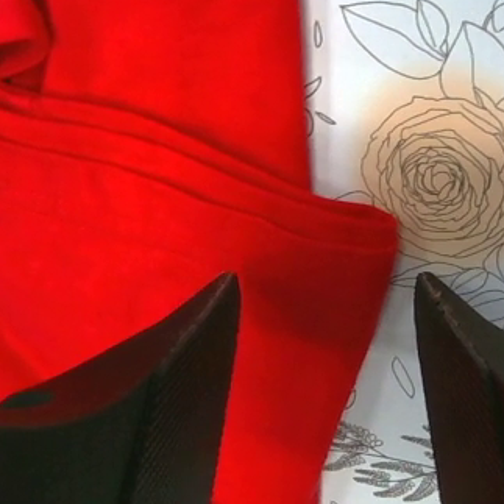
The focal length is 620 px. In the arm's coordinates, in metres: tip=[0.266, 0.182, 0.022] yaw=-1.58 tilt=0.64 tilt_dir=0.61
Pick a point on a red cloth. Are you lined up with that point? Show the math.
Red cloth: pixel (69, 142)
Going straight down, the gripper lands at: (336, 276)
Gap right in the picture ≈ -0.067 m
Gap up in the picture ≈ 0.031 m
Picture right, in the arm's axes = (cos(yaw), sin(yaw)) = (cos(-1.58), sin(-1.58)) = (-0.009, -1.000)
Picture up, in the arm's axes = (-sin(yaw), cos(yaw)) = (1.000, -0.009)
Move = gap right * picture right + gap up * picture up = -0.067 * (-0.009, -1.000) + 0.031 * (1.000, -0.009) = (0.032, 0.067) m
Goal = tip + move = (0.266, 0.182) + (0.032, 0.067) = (0.298, 0.249) m
Distance to move = sqrt(0.032^2 + 0.067^2) = 0.074 m
Lined up (within 0.02 m)? 0.074 >= 0.02, so no
